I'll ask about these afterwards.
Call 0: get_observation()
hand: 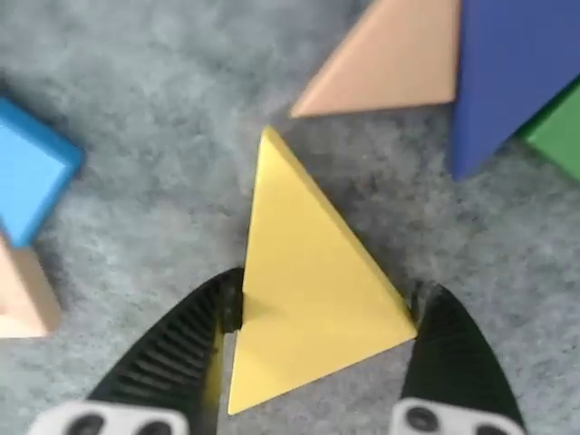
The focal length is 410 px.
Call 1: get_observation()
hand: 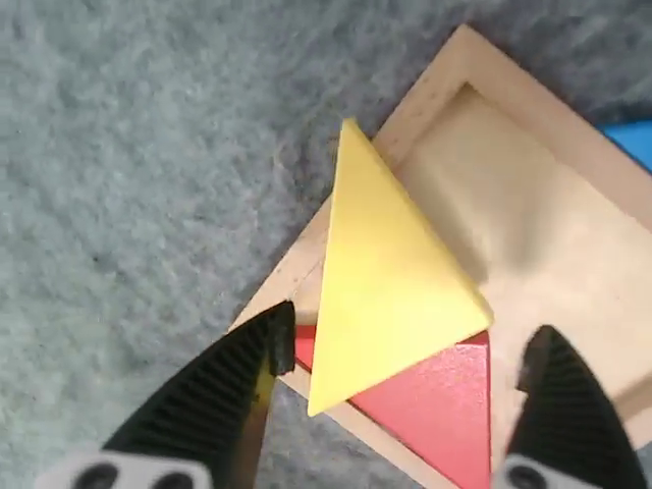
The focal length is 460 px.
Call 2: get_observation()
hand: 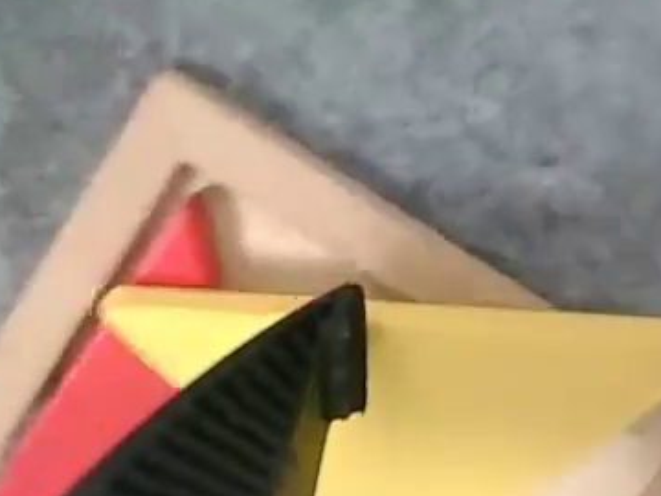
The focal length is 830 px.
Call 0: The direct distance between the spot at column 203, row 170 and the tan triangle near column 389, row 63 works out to 5.7 cm.
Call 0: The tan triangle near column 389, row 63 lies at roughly 9.2 cm from the camera.
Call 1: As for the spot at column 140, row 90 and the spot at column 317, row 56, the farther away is the spot at column 140, row 90.
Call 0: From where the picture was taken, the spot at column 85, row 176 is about 12.0 cm away.
